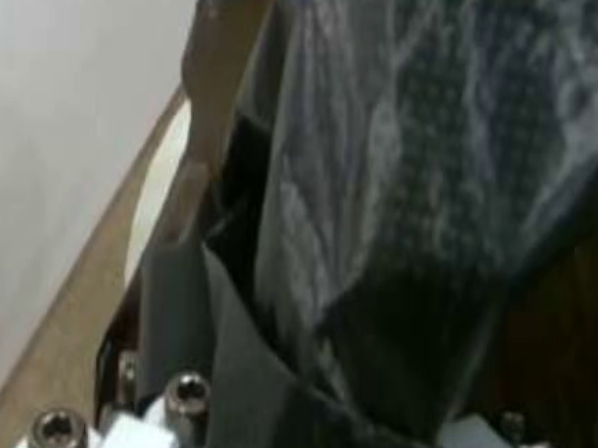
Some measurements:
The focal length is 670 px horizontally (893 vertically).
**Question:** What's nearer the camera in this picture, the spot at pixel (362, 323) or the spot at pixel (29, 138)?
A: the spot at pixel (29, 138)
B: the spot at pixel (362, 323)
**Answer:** B

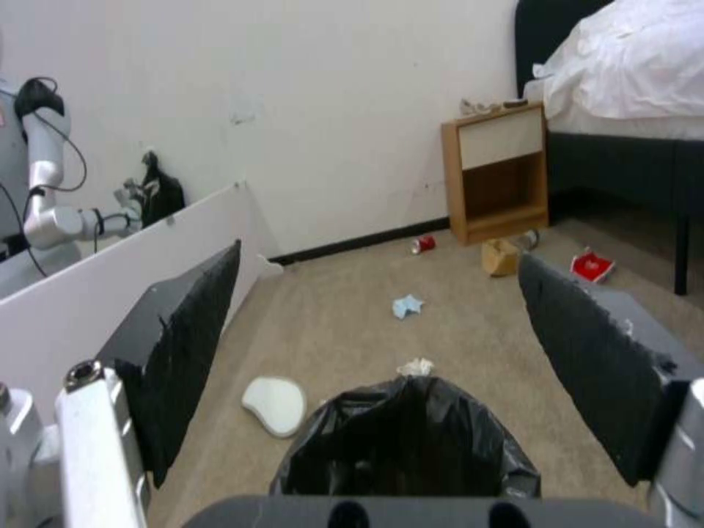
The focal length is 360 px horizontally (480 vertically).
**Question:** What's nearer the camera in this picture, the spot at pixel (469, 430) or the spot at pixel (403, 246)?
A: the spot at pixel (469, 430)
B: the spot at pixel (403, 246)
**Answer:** A

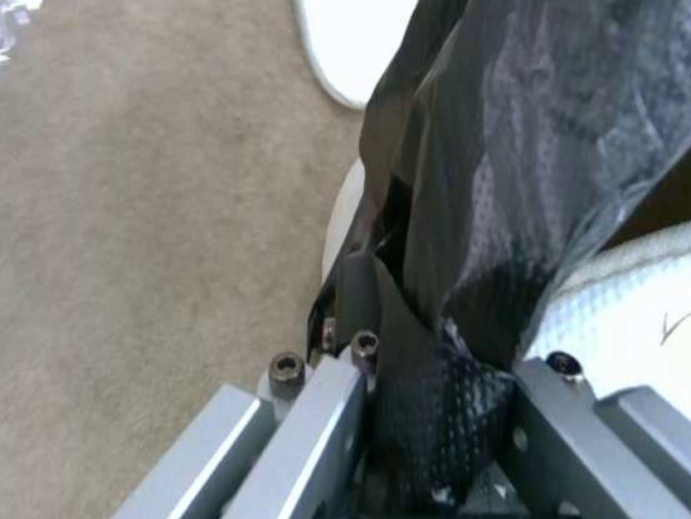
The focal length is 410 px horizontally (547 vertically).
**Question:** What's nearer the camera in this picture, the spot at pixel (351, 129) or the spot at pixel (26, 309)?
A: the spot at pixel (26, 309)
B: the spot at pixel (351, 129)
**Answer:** A

